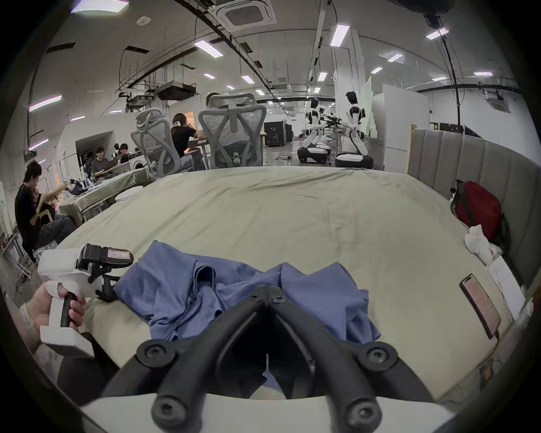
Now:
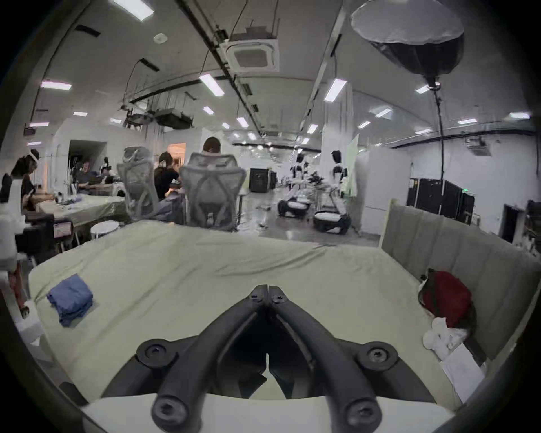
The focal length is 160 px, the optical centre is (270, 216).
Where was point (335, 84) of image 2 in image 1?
[338, 29]
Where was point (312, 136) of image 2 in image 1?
[323, 84]
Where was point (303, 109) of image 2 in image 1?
[310, 58]
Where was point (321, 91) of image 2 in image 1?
[324, 38]
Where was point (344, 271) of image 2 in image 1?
[375, 184]
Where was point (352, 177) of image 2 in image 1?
[370, 118]
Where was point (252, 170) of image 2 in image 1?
[266, 124]
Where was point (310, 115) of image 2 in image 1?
[318, 64]
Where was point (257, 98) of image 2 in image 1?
[258, 54]
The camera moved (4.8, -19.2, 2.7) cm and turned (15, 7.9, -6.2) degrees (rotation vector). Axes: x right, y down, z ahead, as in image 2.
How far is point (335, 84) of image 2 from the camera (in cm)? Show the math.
In image 1: (338, 29)
Lens distortion: too large to triangulate
Depth by eye ≈ 272.9 cm
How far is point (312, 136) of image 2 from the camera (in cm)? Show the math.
In image 1: (323, 84)
Lens distortion: too large to triangulate
Depth by eye ≈ 697.3 cm
